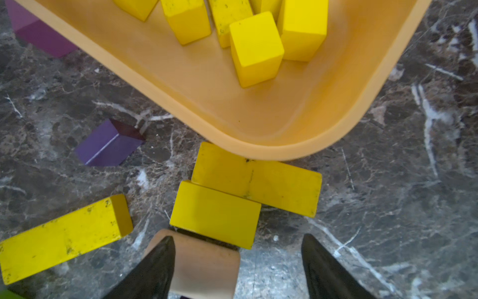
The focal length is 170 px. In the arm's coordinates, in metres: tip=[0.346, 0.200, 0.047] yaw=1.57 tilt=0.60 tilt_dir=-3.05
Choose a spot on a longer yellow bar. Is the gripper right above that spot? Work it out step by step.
Longer yellow bar: pixel (282, 189)
Spot straight below the gripper: (240, 230)
Error right in the picture ≈ 0.029 m
Error up in the picture ≈ 0.026 m
Picture right, in the arm's axes = (cos(yaw), sin(yaw)) = (cos(1.57), sin(1.57)) = (0.001, 1.000)
Picture up, in the arm's axes = (-sin(yaw), cos(yaw)) = (-1.000, 0.001)
Move = error right × picture right + error up × picture up = 0.029 × (0.001, 1.000) + 0.026 × (-1.000, 0.001) = (-0.026, 0.029) m
New position = tip + move = (0.346, 0.200) + (-0.026, 0.029) = (0.320, 0.229) m
Distance to move = √((-0.026)² + 0.029²) = 0.039 m
Lined up (within 0.02 m)? 0.039 ≥ 0.02, so no
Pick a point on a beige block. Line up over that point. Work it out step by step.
Beige block: pixel (204, 264)
Spot straight below the gripper: (240, 230)
Error right in the picture ≈ -0.021 m
Error up in the picture ≈ -0.016 m
Picture right, in the arm's axes = (cos(yaw), sin(yaw)) = (cos(1.57), sin(1.57)) = (0.001, 1.000)
Picture up, in the arm's axes = (-sin(yaw), cos(yaw)) = (-1.000, 0.001)
Move = error right × picture right + error up × picture up = -0.021 × (0.001, 1.000) + (-0.016) × (-1.000, 0.001) = (0.016, -0.021) m
New position = tip + move = (0.346, 0.200) + (0.016, -0.021) = (0.362, 0.179) m
Distance to move = √(0.016² + (-0.021)²) = 0.026 m
Lined up before the move (within 0.02 m)? 0.026 ≥ 0.02, so no
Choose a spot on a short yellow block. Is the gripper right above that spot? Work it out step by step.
Short yellow block: pixel (214, 214)
Spot straight below the gripper: (240, 230)
Error right in the picture ≈ -0.018 m
Error up in the picture ≈ 0.009 m
Picture right, in the arm's axes = (cos(yaw), sin(yaw)) = (cos(1.57), sin(1.57)) = (0.001, 1.000)
Picture up, in the arm's axes = (-sin(yaw), cos(yaw)) = (-1.000, 0.001)
Move = error right × picture right + error up × picture up = -0.018 × (0.001, 1.000) + 0.009 × (-1.000, 0.001) = (-0.009, -0.018) m
New position = tip + move = (0.346, 0.200) + (-0.009, -0.018) = (0.337, 0.182) m
Distance to move = √((-0.009)² + (-0.018)²) = 0.02012 m
Lined up (within 0.02 m)? 0.02012 ≥ 0.02, so no
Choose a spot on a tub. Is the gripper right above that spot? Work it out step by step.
Tub: pixel (259, 151)
Spot straight below the gripper: (240, 230)
Error right in the picture ≈ 0.010 m
Error up in the picture ≈ 0.045 m
Picture right, in the arm's axes = (cos(yaw), sin(yaw)) = (cos(1.57), sin(1.57)) = (0.001, 1.000)
Picture up, in the arm's axes = (-sin(yaw), cos(yaw)) = (-1.000, 0.001)
Move = error right × picture right + error up × picture up = 0.010 × (0.001, 1.000) + 0.045 × (-1.000, 0.001) = (-0.045, 0.010) m
New position = tip + move = (0.346, 0.200) + (-0.045, 0.010) = (0.301, 0.210) m
Distance to move = √((-0.045)² + 0.010²) = 0.046 m
Lined up (within 0.02 m)? 0.046 ≥ 0.02, so no
